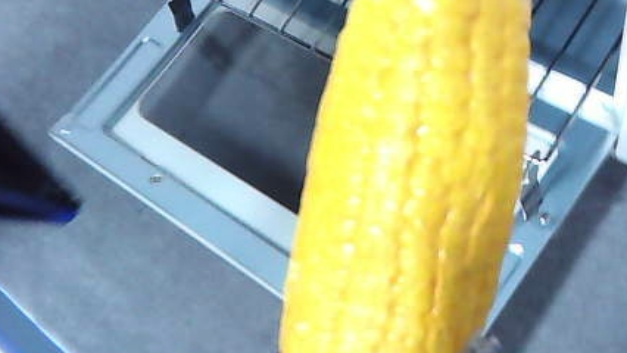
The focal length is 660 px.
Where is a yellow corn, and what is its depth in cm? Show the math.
Position in the image: (411, 203)
Edge pixels: (298, 222), (503, 263)
Apparent size = sqrt((503 - 298)**2 + (263 - 222)**2) = 209 px
Real size ~ 3.7 cm
Distance = focal length * real size / apparent size = 660 * 3.7 / 209 = 11.7 cm
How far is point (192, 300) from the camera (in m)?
0.41
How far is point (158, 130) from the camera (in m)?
0.45
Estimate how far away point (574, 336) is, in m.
0.35
